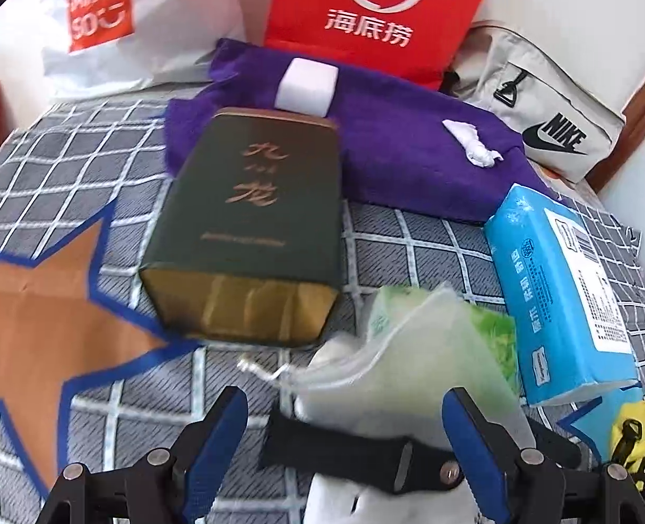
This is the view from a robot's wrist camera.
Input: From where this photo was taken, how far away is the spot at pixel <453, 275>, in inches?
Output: 8 in.
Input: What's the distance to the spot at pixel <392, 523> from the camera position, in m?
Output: 0.10 m.
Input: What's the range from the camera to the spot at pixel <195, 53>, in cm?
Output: 27 cm.
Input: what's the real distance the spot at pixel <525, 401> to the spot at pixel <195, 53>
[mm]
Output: 422 mm.
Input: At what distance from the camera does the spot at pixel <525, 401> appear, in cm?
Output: 17 cm.
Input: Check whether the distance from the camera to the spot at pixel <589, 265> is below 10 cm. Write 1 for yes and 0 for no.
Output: 0
